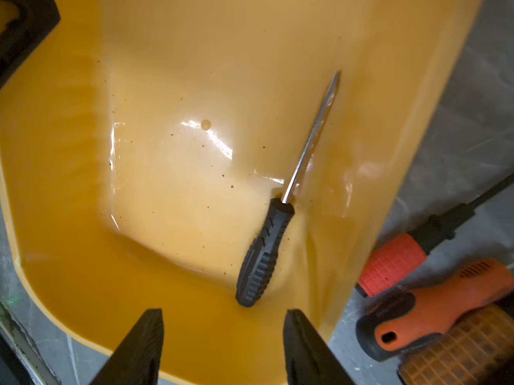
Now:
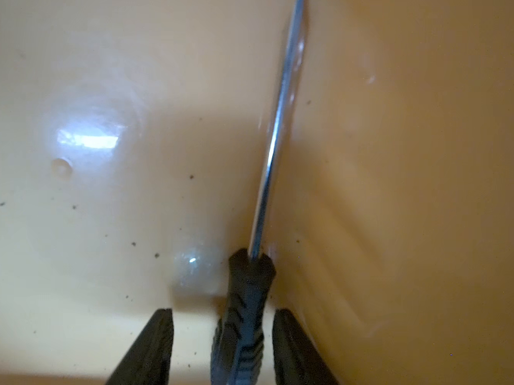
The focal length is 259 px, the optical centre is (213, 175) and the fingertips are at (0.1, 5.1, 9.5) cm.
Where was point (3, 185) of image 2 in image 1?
[176, 125]
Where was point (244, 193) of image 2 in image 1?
[288, 165]
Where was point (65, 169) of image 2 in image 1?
[207, 125]
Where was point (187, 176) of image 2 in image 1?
[262, 146]
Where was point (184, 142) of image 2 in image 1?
[263, 129]
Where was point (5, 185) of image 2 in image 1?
[177, 126]
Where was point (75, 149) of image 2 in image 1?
[215, 118]
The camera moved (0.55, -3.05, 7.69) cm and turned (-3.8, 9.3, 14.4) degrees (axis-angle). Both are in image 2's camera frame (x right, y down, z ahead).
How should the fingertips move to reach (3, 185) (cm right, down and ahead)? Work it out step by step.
Same point in image 1: (176, 125)
Lens distortion: small
Corrected for the turn = (176, 125) rotated by (3.8, -9.3, -14.4) degrees = (117, 122)
Parallax in x = 117 − 3 = 114 px
Pixels from centre = 117 − 213 = -96 px
Depth = (focal length × move right − pixels from centre × move ahead) / parallax = (259 × 0.55 − (-96) × 7.69) / 114 = (142.45 − (-738.24)) / 114 = 880.69 / 114 = 7.7 cm
Right of the camera = (x − centre x) × depth / focal length = (3 − 213) × 7.7 / 259 = -6.2 cm
Down from the camera = (y − centre y) × depth / focal length = (185 − 175) × 7.7 / 259 = 0.3 cm
From the fingertips = (right, down, depth) − fingertips = (-6.2, 0.3, 7.7) − (0.1, 5.1, 9.5) = (-6.3, -4.8, -1.8) cm
Between the fingers? no
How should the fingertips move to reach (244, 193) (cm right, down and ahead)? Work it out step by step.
Same point in image 1: (288, 165)
Lens distortion: small
Corrected for the turn = (288, 165) rotated by (3.8, -9.3, -14.4) degrees = (238, 136)
Parallax in y = 136 − 193 = -57 px
Pixels from centre = 136 − 175 = -39 px
Depth = (focal length × move down − pixels from centre × move ahead) / parallax = (259 × (-3.05) − (-39) × 7.69) / (-57) = (-789.95 − (-299.91)) / (-57) = -490.04 / (-57) = 8.6 cm
Right of the camera = (x − centre x) × depth / focal length = (244 − 213) × 8.6 / 259 = 1.0 cm
Down from the camera = (y − centre y) × depth / focal length = (193 − 175) × 8.6 / 259 = 0.6 cm
From the fingertips = (right, down, depth) − fingertips = (1.0, 0.6, 8.6) − (0.1, 5.1, 9.5) = (0.9, -4.5, -0.9) cm
Between the fingers? no
